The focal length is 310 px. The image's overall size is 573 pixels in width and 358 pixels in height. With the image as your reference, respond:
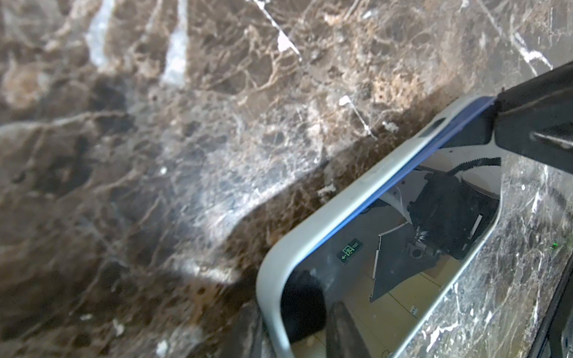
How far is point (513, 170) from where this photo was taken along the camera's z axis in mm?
207

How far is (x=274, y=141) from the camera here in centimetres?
9.9

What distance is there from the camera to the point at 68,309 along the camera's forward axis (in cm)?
7.5

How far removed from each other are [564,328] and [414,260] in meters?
0.25

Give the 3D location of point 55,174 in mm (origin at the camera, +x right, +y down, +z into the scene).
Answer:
(-50, -1, 69)

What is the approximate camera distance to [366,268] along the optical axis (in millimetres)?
117

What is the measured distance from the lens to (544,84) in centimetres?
13.8

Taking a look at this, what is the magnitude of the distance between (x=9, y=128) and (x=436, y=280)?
160 mm

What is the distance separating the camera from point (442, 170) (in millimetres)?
135

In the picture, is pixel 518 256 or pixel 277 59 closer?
pixel 277 59

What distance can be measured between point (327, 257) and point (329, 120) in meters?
0.04

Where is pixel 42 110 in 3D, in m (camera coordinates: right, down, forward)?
(-0.052, -0.014, 0.066)

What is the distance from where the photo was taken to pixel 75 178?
0.233 ft

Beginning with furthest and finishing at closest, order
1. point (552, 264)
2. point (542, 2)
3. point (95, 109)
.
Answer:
point (552, 264), point (542, 2), point (95, 109)

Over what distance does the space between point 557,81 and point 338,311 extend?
13.9 centimetres

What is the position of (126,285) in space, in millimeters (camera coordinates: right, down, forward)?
(-40, 24, 81)

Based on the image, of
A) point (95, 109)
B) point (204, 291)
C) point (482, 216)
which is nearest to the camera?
point (95, 109)

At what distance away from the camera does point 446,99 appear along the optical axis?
0.15m

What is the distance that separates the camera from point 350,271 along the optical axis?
111 millimetres

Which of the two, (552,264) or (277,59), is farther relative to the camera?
(552,264)

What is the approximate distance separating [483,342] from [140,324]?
216mm

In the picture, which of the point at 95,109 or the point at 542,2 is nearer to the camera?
the point at 95,109

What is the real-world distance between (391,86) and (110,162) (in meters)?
0.11
